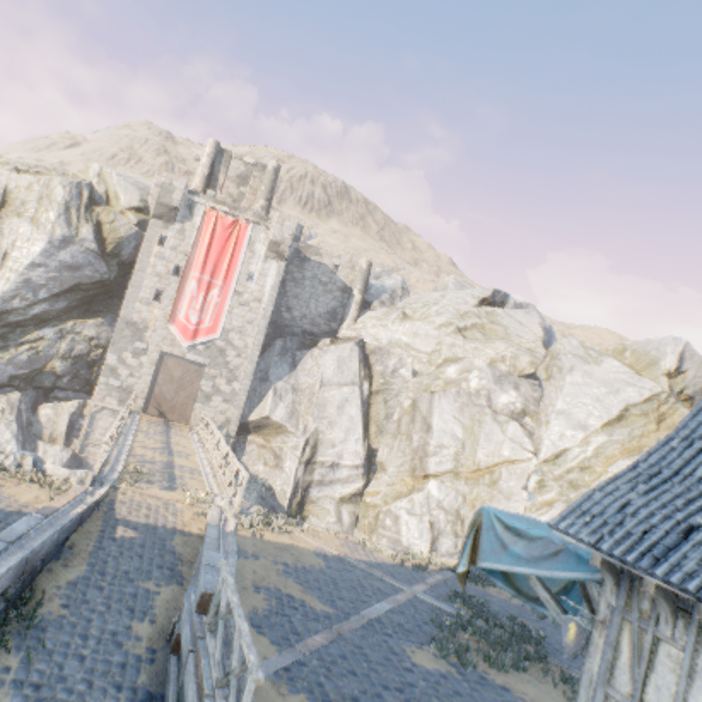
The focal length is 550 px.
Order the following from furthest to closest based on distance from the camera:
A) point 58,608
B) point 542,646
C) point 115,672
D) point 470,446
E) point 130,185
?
point 130,185, point 470,446, point 542,646, point 58,608, point 115,672

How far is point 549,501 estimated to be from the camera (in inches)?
1090

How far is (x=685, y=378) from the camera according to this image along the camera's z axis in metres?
31.2

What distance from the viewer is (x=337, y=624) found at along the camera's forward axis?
11149mm

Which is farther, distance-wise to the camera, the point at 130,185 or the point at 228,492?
the point at 130,185

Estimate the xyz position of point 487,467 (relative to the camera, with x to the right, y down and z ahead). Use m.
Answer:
(6.84, 5.95, 29.92)

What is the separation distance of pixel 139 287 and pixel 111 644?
26.0 m

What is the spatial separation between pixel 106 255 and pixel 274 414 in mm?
14875

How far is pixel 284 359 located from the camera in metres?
37.4

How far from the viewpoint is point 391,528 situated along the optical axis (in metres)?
30.1

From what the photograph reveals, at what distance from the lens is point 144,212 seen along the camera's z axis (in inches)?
1413

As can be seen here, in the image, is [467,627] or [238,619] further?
[467,627]

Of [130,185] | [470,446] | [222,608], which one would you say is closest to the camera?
[222,608]

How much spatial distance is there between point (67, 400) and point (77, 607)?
25.6 metres

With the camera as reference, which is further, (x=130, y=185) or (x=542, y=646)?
(x=130, y=185)

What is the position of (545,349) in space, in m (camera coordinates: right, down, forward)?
(12.61, -0.23, 38.50)

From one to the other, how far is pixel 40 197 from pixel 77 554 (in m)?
28.1

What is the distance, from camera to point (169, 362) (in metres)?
33.1

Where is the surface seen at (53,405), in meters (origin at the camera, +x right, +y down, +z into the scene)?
(-18.33, 3.34, 31.58)

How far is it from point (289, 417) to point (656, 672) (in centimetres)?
2926

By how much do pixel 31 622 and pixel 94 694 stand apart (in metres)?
1.77

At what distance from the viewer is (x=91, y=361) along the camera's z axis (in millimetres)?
32695

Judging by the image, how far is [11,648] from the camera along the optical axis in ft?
27.6
